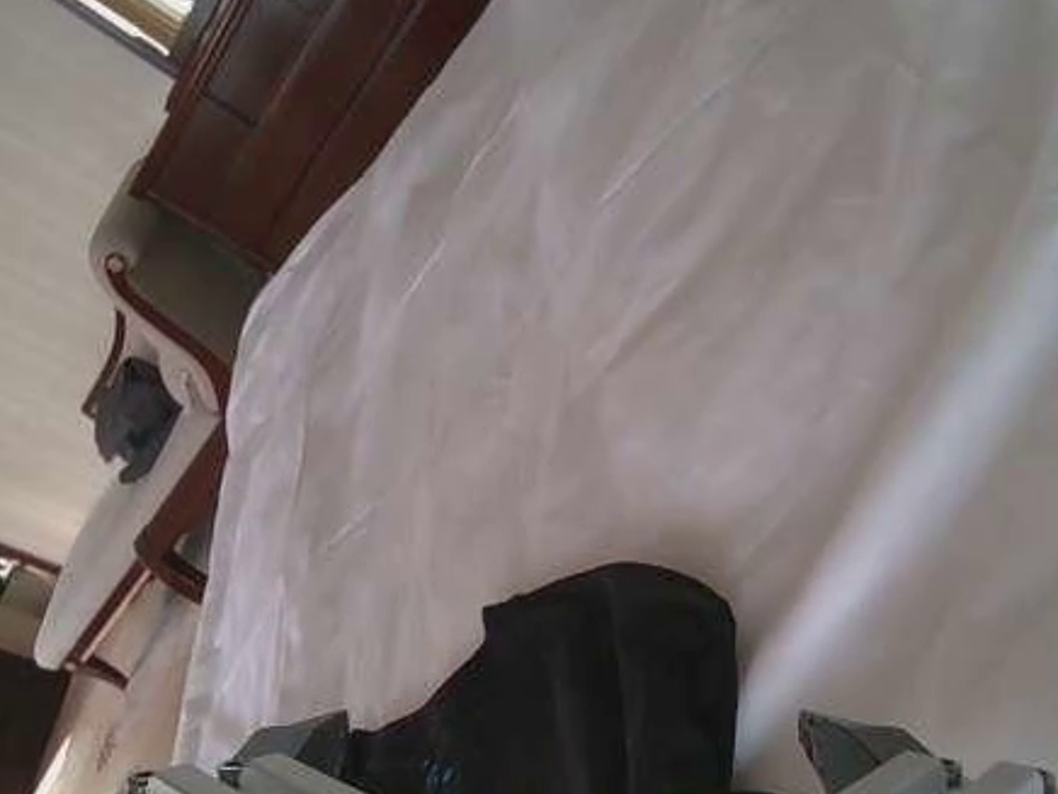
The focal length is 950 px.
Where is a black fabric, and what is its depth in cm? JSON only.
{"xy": [134, 409], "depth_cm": 331.7}
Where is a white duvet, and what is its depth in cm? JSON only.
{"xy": [840, 273], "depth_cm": 47.1}
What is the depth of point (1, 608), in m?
5.017
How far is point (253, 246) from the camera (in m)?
3.029
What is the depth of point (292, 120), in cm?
278.4
